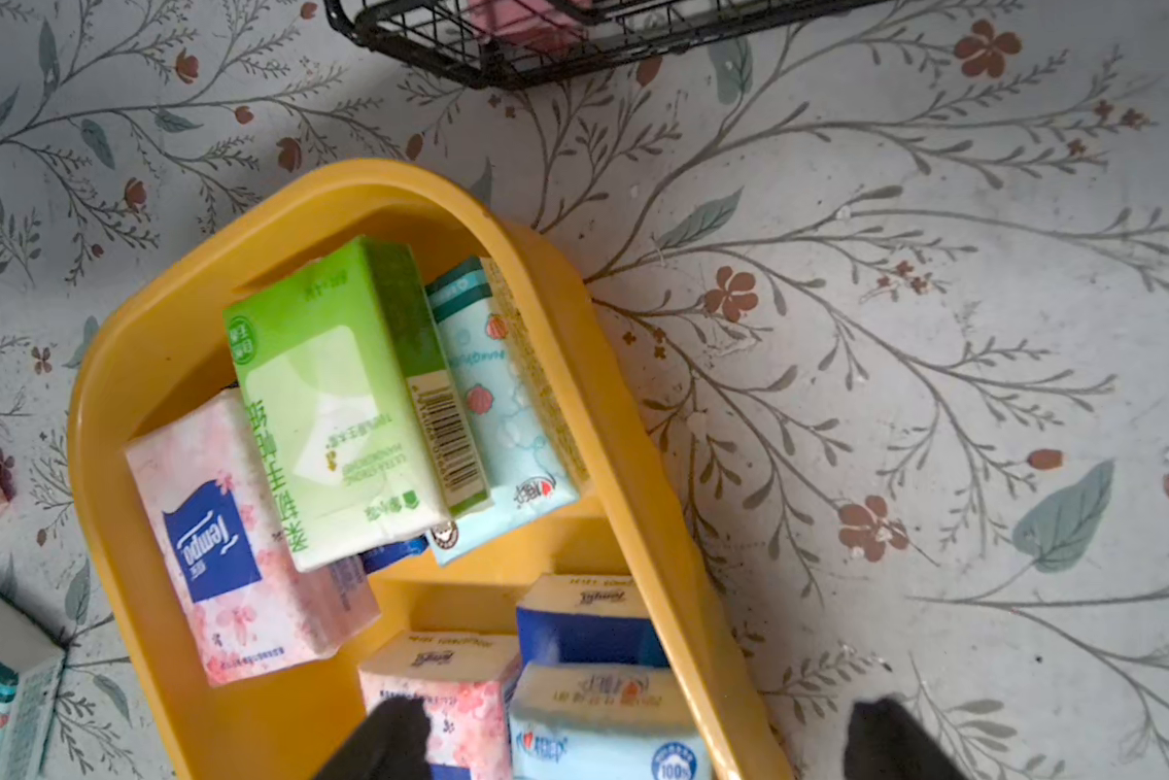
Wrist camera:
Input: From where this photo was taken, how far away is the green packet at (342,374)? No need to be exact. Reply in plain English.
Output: Looks like 18 centimetres.
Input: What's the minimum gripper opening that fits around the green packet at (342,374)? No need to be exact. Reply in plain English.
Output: Approximately 6 centimetres.
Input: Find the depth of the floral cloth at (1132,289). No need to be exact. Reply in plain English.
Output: It's 18 centimetres away.
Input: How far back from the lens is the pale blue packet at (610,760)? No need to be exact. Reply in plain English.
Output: Its depth is about 17 centimetres.
